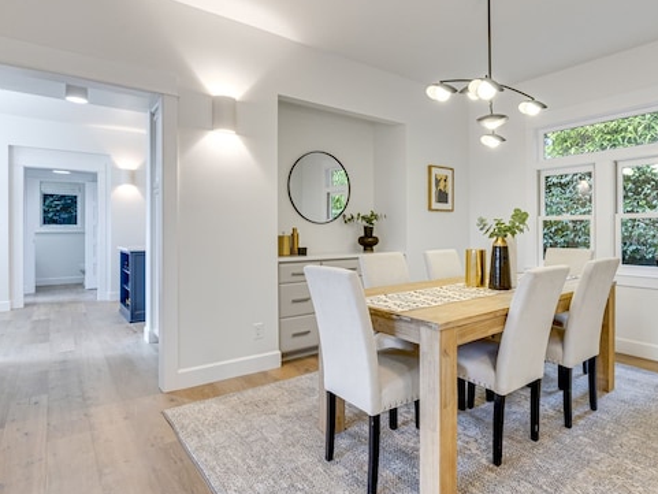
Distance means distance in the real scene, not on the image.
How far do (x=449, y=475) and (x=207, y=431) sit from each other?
1.36m

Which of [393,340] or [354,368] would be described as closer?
[354,368]

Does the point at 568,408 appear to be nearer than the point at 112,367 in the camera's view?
Yes

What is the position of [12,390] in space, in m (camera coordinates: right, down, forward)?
(-2.16, 0.98, 3.03)

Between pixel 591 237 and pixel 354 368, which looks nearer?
pixel 354 368

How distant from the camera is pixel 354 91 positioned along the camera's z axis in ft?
12.4

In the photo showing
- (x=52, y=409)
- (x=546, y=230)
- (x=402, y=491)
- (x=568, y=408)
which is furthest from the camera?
(x=546, y=230)

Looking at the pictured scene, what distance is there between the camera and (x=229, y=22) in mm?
3073

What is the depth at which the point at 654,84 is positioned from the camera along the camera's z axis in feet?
10.1

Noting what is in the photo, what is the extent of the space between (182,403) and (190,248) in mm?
1034

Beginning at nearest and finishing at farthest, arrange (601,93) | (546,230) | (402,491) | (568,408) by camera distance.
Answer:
(402,491), (568,408), (601,93), (546,230)

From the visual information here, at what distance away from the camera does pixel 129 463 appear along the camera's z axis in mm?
2075

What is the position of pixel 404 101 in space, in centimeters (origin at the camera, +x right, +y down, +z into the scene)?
(82, -156, 417)

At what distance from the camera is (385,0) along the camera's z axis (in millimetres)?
2712

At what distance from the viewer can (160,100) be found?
2892 millimetres

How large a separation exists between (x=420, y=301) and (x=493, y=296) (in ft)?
1.53

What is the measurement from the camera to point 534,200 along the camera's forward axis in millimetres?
4066

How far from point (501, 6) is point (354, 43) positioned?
1.23 metres

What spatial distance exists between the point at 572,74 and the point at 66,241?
9511mm

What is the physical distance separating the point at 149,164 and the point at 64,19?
6.19 feet

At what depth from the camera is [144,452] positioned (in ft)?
7.12

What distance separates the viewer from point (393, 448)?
2.08 metres

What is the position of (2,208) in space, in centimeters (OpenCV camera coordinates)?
(-441, -54, 588)
